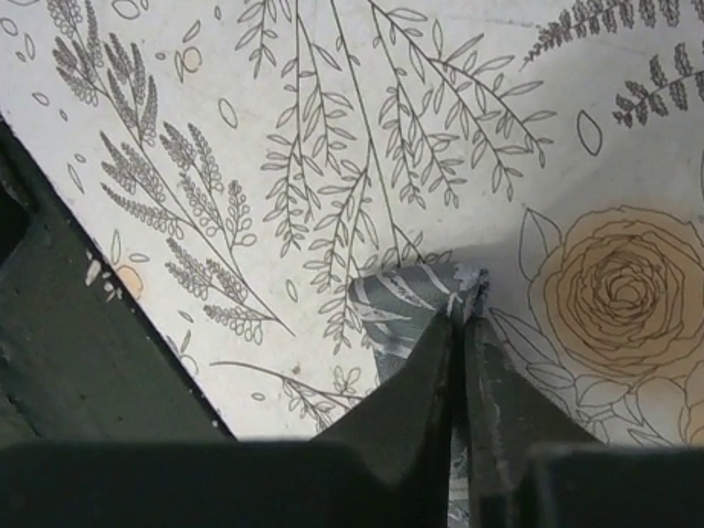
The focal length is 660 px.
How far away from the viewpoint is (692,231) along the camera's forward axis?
124mm

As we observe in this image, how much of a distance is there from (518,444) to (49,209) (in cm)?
17.4

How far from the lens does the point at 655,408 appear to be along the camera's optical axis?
0.136 meters

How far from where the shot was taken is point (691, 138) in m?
0.121

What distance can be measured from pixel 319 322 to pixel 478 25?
8.2cm

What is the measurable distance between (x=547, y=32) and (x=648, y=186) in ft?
0.125

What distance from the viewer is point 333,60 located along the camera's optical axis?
0.155 meters

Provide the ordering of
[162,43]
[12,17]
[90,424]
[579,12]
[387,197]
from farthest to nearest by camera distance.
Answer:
[90,424] → [12,17] → [162,43] → [387,197] → [579,12]

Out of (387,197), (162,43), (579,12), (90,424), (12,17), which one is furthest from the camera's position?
(90,424)

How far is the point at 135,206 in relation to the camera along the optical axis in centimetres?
19.3

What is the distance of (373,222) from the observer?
0.159m

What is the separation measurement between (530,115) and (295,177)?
0.061 m

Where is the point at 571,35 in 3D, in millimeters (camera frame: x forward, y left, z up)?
(128, -45, 47)

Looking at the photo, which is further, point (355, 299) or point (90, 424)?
point (90, 424)

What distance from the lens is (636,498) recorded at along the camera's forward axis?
3.0cm

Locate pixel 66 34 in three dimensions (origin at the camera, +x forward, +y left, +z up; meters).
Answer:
(0.192, 0.076, 0.062)

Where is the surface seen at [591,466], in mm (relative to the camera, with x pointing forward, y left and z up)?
(32, -12, -10)

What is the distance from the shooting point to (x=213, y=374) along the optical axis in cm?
19.3

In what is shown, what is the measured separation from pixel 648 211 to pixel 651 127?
0.017 m

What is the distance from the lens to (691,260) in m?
0.126

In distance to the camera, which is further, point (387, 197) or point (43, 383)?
point (43, 383)

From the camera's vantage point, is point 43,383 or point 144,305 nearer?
point 144,305
